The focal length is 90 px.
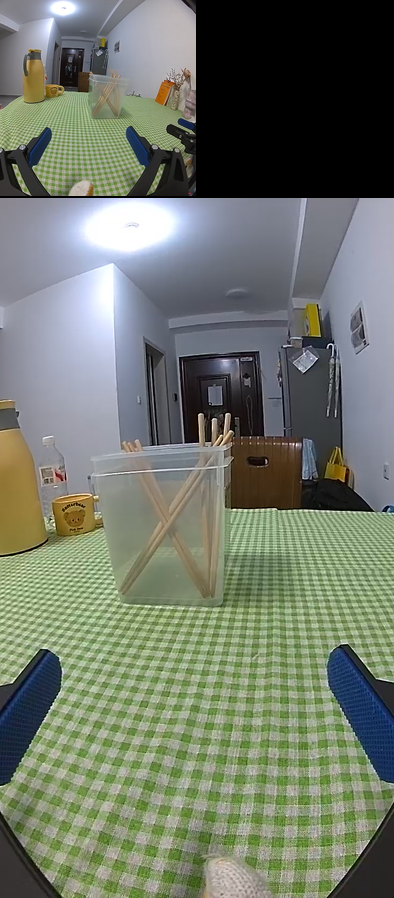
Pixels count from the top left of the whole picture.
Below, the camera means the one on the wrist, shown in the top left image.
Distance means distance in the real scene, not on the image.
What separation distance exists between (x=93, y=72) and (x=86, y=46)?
87.96 inches

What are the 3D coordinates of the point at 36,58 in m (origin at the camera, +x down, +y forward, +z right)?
(-0.228, 0.396, -0.333)

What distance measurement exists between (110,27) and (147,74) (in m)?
2.37

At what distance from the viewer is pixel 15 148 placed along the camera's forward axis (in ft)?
0.45

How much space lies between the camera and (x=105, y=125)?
1.119 feet

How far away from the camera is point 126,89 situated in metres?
0.37

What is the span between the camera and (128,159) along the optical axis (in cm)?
19.0

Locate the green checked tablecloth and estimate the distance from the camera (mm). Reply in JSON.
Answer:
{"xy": [74, 128], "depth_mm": 293}

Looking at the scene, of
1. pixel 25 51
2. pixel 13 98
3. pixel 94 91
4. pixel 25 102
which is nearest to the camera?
pixel 94 91

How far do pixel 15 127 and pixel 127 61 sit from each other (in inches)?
79.43

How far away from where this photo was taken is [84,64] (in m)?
4.60

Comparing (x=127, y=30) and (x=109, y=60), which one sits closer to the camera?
(x=127, y=30)

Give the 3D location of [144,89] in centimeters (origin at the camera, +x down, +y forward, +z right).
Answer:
(-13.9, 132.2, 72.3)

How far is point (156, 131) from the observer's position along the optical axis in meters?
0.32

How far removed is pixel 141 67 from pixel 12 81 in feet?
11.87

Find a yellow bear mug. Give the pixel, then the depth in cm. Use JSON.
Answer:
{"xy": [53, 91], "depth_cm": 56.9}

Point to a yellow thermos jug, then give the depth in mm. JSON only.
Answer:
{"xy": [33, 76], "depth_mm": 401}

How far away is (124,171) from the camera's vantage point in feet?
0.50

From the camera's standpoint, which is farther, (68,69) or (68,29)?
(68,69)

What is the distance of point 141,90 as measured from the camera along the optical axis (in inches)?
54.29

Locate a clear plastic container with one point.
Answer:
(106, 98)
